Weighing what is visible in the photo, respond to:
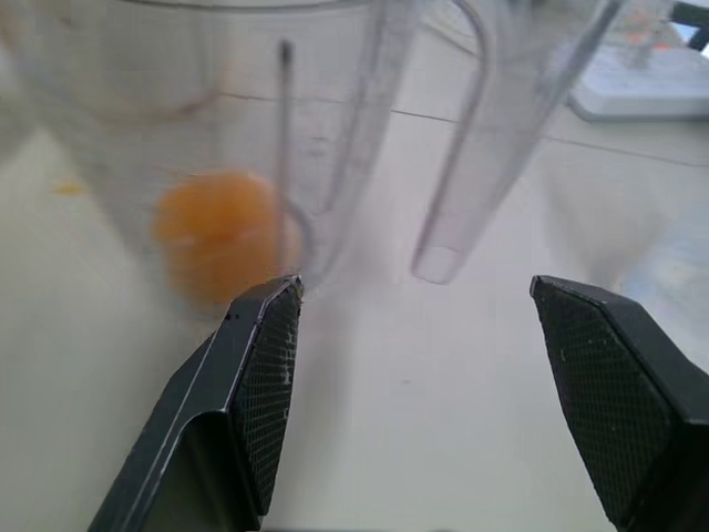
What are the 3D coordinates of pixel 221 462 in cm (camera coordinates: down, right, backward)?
(2.7, -1.8, -6.0)

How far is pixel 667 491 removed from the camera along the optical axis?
0.192 ft

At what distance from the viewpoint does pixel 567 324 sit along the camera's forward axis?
0.08 m

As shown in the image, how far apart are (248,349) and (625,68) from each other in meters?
0.51

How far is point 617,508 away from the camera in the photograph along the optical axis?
0.07 metres

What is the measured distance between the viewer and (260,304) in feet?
0.25

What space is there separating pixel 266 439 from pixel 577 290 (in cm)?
6.3

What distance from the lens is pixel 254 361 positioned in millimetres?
66

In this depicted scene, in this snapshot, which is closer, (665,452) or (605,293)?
(665,452)

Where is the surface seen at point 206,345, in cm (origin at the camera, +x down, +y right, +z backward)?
(1.2, -2.2, -6.7)

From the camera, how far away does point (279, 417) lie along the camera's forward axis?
77 mm

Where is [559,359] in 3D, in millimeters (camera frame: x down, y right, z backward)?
(19, 42, -88)

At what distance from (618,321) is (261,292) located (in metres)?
0.06

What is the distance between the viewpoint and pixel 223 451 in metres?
0.06

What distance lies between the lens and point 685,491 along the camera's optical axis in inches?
2.27

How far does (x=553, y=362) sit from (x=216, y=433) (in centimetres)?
6.9

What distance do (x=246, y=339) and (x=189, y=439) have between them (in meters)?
0.02

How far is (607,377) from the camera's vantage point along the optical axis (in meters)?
0.07

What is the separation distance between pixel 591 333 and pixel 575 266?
0.23 meters
